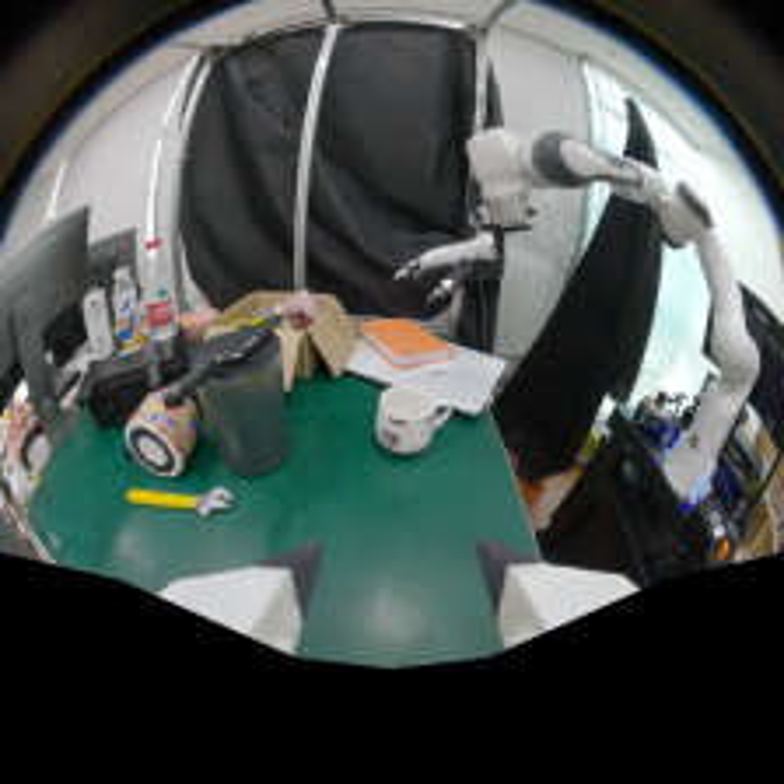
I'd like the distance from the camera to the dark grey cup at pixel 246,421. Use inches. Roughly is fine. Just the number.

14

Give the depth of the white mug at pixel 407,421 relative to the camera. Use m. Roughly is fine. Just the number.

0.44

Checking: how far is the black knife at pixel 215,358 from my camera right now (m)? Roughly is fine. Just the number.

0.31

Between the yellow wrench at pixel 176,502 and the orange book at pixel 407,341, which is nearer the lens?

yellow wrench

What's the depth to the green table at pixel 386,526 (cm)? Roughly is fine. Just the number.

38

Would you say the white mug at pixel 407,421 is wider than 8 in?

no

